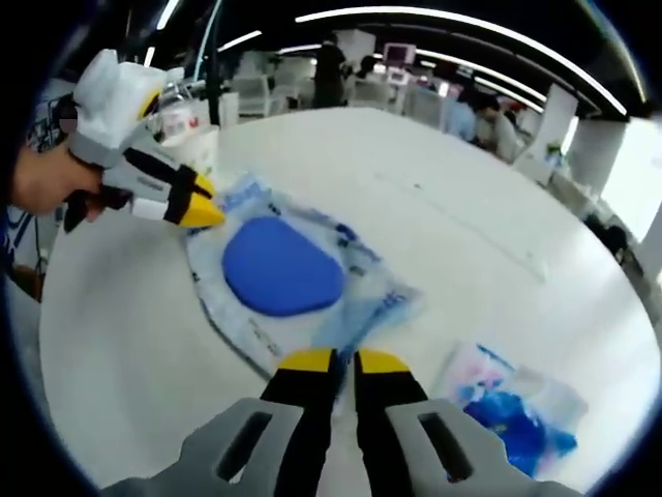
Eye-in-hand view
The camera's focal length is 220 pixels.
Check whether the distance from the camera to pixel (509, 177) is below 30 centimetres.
No
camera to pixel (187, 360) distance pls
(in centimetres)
10.7 centimetres
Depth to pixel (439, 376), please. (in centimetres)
12.1 centimetres
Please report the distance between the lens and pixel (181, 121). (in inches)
7.9 inches
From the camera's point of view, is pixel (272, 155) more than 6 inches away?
Yes
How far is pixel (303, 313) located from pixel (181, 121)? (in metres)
0.300 metres
